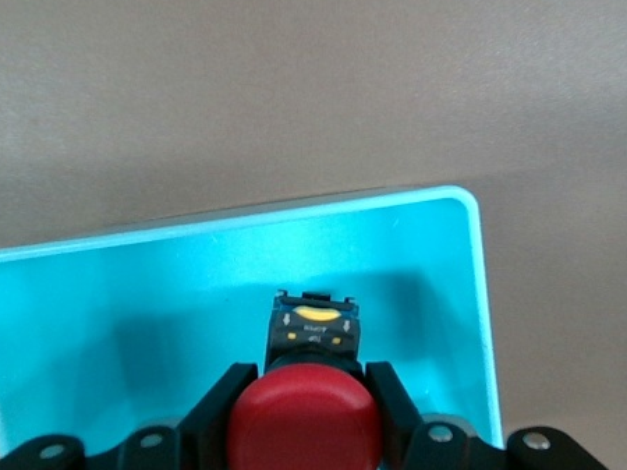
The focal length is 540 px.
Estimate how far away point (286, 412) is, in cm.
12.6
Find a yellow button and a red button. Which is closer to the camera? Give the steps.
Yellow button: pixel (311, 313), depth ≈ 16.5 cm
Red button: pixel (305, 424), depth ≈ 12.6 cm
Comparison: 12.6 < 16.5
Answer: red button
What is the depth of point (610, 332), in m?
0.235
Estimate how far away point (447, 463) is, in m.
0.104
